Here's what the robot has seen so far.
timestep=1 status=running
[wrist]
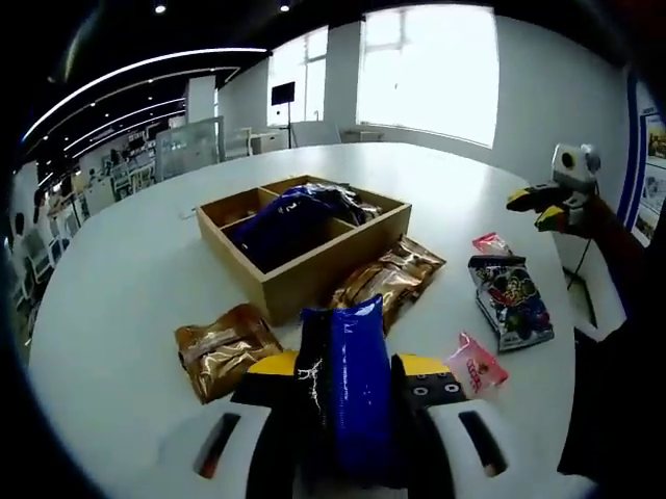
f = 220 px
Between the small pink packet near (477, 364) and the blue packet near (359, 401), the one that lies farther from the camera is the small pink packet.
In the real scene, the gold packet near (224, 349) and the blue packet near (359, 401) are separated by ten centimetres, point to point.
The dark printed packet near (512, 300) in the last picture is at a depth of sixteen centimetres.
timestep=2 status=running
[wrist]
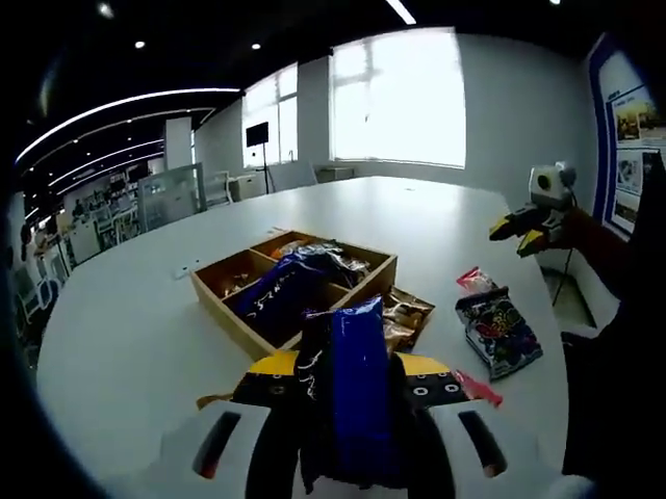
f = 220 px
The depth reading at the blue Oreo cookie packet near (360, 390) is eight centimetres.
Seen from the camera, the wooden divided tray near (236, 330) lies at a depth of eighteen centimetres.
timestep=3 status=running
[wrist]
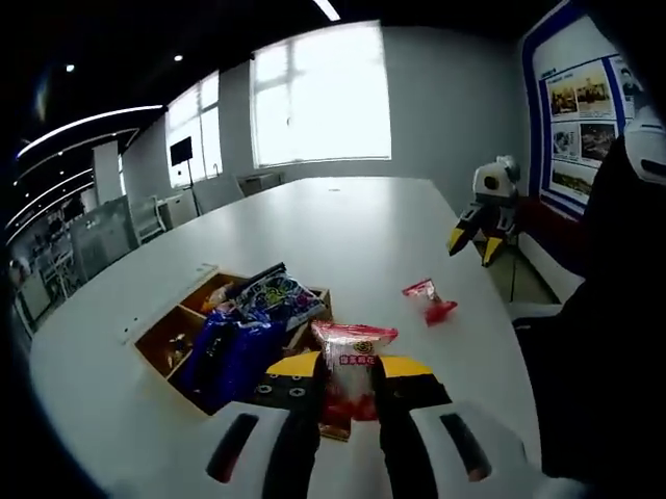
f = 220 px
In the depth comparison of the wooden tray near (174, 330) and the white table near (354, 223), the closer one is the wooden tray.
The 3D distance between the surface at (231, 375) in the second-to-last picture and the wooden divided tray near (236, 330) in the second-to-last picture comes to four centimetres.
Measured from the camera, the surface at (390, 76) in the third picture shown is one hundred sixty-six centimetres away.
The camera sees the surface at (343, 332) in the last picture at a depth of eleven centimetres.
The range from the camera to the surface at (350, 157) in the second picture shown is two hundred sixty-one centimetres.
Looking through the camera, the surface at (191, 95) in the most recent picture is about two hundred twenty-five centimetres away.
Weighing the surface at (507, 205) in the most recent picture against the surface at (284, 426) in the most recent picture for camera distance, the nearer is the surface at (284, 426) in the most recent picture.
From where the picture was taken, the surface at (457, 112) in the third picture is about one hundred sixty-two centimetres away.
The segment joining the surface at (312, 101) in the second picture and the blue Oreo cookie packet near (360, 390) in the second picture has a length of three hundred thirty-two centimetres.
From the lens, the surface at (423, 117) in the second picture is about one hundred ninety-one centimetres away.
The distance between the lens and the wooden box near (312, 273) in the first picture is sixteen centimetres.
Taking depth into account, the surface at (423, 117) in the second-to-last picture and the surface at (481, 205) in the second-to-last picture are one hundred sixty-five centimetres apart.
